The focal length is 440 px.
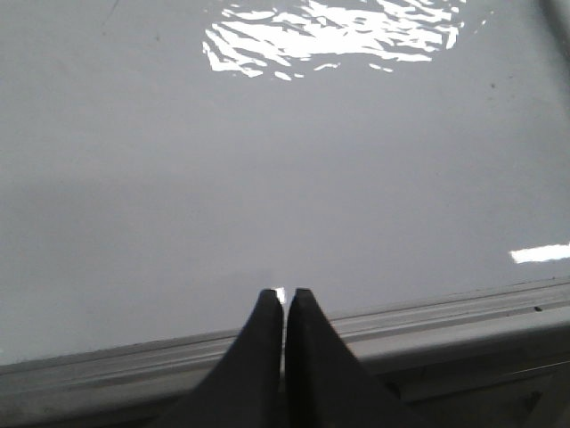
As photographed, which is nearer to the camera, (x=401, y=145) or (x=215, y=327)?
(x=215, y=327)

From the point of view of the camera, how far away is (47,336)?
0.479 feet

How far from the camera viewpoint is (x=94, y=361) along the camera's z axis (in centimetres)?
14.2

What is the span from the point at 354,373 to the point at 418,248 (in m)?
0.106

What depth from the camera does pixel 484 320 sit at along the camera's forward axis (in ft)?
0.531

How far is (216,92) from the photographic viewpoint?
173mm

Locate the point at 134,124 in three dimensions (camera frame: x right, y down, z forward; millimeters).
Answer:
(-56, -27, 163)

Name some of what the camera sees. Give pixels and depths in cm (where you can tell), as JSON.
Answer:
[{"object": "grey metal rail", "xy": [427, 314]}, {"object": "whiteboard", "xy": [268, 178], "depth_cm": 16.9}]

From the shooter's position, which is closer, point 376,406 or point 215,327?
point 376,406

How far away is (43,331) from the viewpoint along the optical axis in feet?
0.480

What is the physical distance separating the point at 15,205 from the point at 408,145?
148 millimetres

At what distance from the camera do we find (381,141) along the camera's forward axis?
17.9 cm

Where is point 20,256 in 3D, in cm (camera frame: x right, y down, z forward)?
(-9.1, 2.1, 15.2)

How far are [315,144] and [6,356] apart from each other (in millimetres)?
128

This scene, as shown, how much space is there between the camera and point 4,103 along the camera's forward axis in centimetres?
15.7

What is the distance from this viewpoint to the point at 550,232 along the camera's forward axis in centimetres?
18.2

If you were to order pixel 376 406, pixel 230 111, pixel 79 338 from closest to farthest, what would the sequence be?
pixel 376 406
pixel 79 338
pixel 230 111

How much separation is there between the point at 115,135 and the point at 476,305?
0.485 feet
